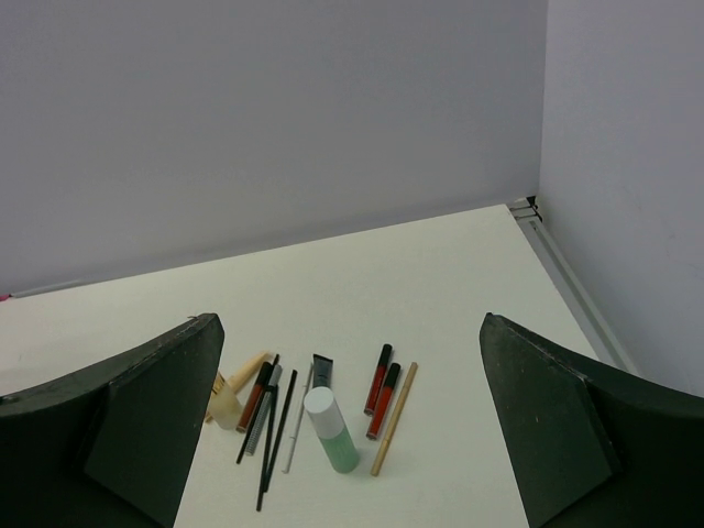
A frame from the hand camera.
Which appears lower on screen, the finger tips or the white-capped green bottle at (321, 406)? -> The white-capped green bottle at (321, 406).
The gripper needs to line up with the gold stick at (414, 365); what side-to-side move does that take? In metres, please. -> Right: 0.083 m.
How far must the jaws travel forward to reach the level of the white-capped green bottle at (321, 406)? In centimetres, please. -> 8.1 cm.
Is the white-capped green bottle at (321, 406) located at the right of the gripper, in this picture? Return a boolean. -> False
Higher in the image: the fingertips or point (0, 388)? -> The fingertips.
